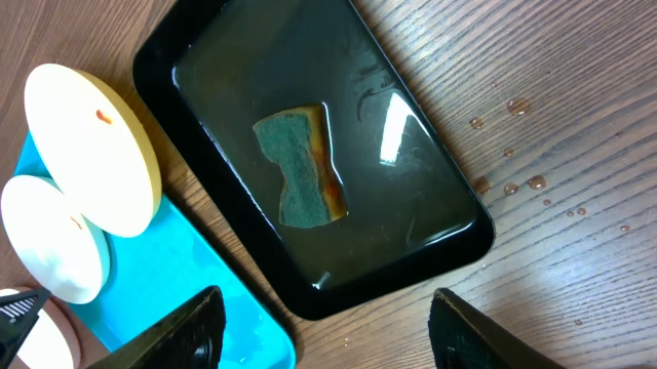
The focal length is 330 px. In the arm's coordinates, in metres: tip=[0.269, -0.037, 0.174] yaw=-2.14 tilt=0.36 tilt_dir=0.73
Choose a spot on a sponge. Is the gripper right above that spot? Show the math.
Sponge: at (291, 132)
Where the gripper would land: (406, 156)
Offset right in the picture ≈ -0.085 m
Offset up in the picture ≈ 0.017 m
Picture right, in the arm's axes = (cos(yaw), sin(yaw)) = (cos(-2.14), sin(-2.14)) = (-0.539, -0.842)
Picture up, in the arm's axes = (-sin(yaw), cos(yaw)) = (0.842, -0.539)
Move = offset right * picture right + offset up * picture up = -0.085 * (-0.539, -0.842) + 0.017 * (0.842, -0.539) = (0.060, 0.062) m
Goal = tip + move = (0.269, -0.037) + (0.060, 0.062) = (0.329, 0.025) m
Length of the move = sqrt(0.060^2 + 0.062^2) = 0.086 m
Lined up (within 0.02 m)? 0.086 >= 0.02, so no
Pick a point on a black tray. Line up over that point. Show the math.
Black tray: at (242, 59)
Where the gripper would land: (406, 156)
Offset right in the picture ≈ -0.140 m
Offset up in the picture ≈ 0.071 m
Picture right, in the arm's axes = (cos(yaw), sin(yaw)) = (cos(-2.14), sin(-2.14)) = (-0.539, -0.842)
Picture up, in the arm's axes = (-sin(yaw), cos(yaw)) = (0.842, -0.539)
Move = offset right * picture right + offset up * picture up = -0.140 * (-0.539, -0.842) + 0.071 * (0.842, -0.539) = (0.135, 0.080) m
Goal = tip + move = (0.269, -0.037) + (0.135, 0.080) = (0.404, 0.043) m
Length of the move = sqrt(0.135^2 + 0.080^2) = 0.157 m
Lined up before moving (within 0.02 m)? 0.157 >= 0.02, so no
